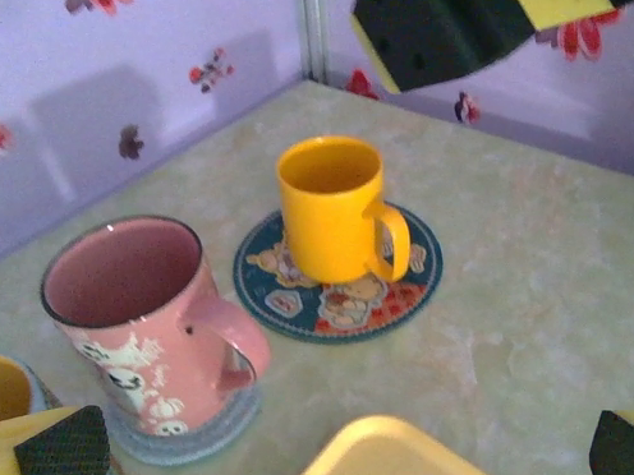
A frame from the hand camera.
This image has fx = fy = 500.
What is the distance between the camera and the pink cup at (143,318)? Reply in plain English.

The pink cup at (143,318) is at a depth of 0.252 meters.

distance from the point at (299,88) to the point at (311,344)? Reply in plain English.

As the crow flies, the point at (299,88) to the point at (311,344) is 0.435 meters.

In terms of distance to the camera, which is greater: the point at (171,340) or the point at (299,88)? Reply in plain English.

Checking the point at (171,340) against the point at (299,88), the farther from the camera turns out to be the point at (299,88).

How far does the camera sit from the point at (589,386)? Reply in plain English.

Relative to the camera, the point at (589,386) sits at a depth of 0.330 meters.

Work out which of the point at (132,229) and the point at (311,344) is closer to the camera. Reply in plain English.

Comparing the point at (132,229) with the point at (311,344), the nearer to the camera is the point at (132,229).

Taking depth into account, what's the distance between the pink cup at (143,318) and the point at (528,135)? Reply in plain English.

The distance from the pink cup at (143,318) to the point at (528,135) is 0.545 meters.

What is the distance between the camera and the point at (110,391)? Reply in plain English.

The point at (110,391) appears at a camera distance of 0.294 meters.

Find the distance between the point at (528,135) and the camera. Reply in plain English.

Seen from the camera, the point at (528,135) lies at a depth of 0.628 meters.

